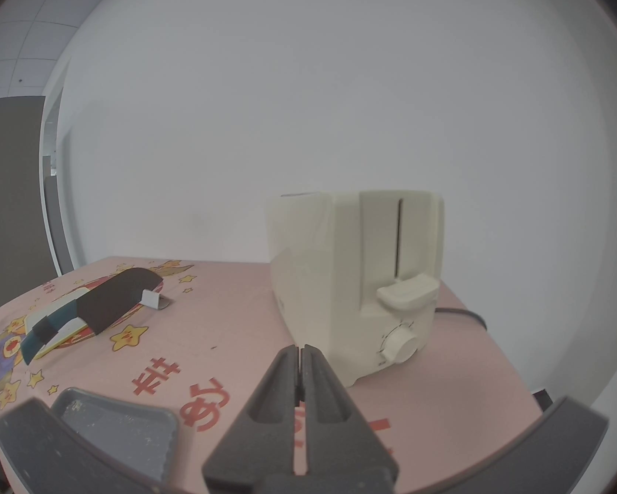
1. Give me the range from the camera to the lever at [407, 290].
12.3cm
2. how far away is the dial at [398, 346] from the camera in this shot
13.2cm
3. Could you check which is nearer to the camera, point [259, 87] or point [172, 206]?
point [259, 87]
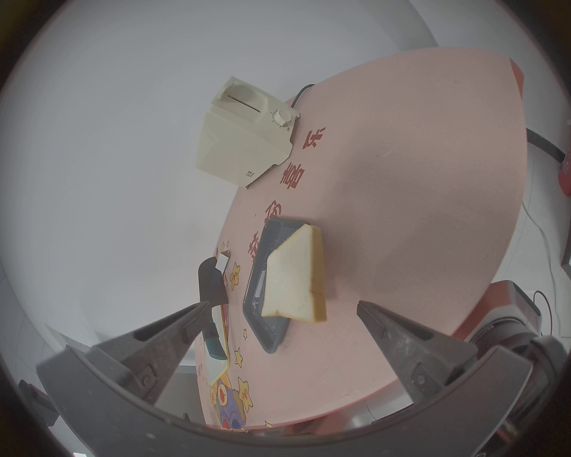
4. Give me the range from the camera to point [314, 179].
18.8cm
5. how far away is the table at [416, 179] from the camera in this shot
8.9cm
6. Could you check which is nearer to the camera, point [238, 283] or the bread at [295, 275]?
the bread at [295, 275]
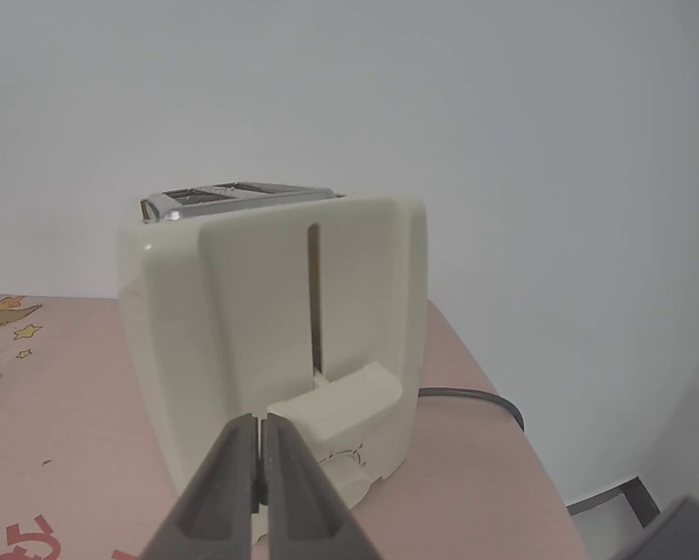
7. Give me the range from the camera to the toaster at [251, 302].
9.1cm
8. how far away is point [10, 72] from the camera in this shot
21.7cm
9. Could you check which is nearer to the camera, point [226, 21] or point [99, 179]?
point [226, 21]
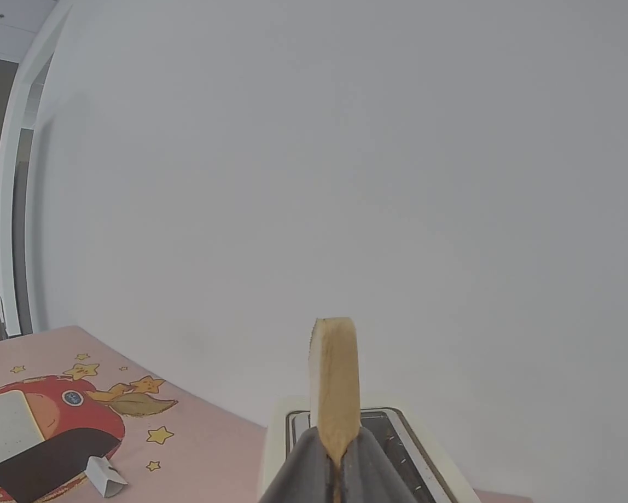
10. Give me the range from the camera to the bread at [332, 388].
7.5cm
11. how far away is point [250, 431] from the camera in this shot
38.4cm
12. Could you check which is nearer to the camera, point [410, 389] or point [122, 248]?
point [410, 389]
